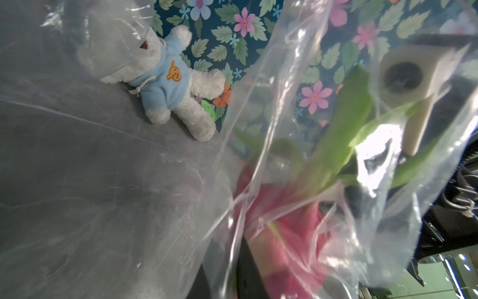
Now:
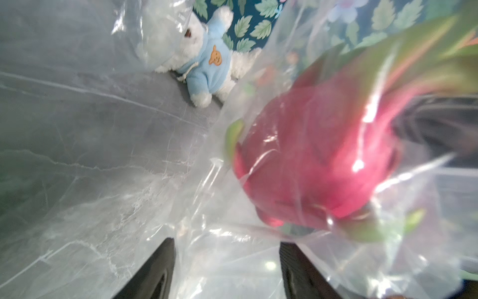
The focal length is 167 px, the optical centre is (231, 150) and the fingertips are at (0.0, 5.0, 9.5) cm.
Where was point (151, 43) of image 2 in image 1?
[98, 49]
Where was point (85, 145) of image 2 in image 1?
out of view
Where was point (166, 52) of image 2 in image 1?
[117, 61]
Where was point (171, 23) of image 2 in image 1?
[128, 28]
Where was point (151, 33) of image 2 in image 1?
[98, 38]
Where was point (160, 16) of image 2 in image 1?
[114, 18]
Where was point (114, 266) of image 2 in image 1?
out of view
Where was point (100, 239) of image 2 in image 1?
out of view
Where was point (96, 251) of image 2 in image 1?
out of view
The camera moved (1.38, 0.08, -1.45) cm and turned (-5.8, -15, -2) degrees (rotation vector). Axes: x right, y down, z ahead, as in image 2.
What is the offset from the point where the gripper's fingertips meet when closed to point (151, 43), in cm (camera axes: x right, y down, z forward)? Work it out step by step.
In image 1: (98, 49)
Lens distortion: small
Corrected for the turn = (98, 49) rotated by (5.8, 15, 2) degrees = (156, 39)
Disparity in x = 156 − 151 = 5 px, too small to triangulate
Estimated depth ≈ 19.3 cm
Right of the camera ≈ -9.2 cm
Down from the camera ≈ -11.5 cm
From the fingertips = (right, down, depth) − fingertips = (-9.2, -11.5, 19.3) − (0.0, 5.0, 9.5) = (-9.2, -16.5, 9.8) cm
Would closing now pinch that exact spot? no
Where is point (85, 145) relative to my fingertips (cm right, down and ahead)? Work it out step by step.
In image 1: out of view, so can't triangulate
Estimated depth ≈ 21.7 cm
Right of the camera = (x − centre x) × depth ÷ focal length = (85 − 231) × 21.7 ÷ 167 = -19.0 cm
Down from the camera = (y − centre y) × depth ÷ focal length = (145 − 150) × 21.7 ÷ 167 = -0.6 cm
From the fingertips = (right, down, depth) − fingertips = (-19.0, -0.6, 21.7) − (0.0, 5.0, 9.5) = (-19.0, -5.6, 12.2) cm
Would closing now pinch that exact spot? no
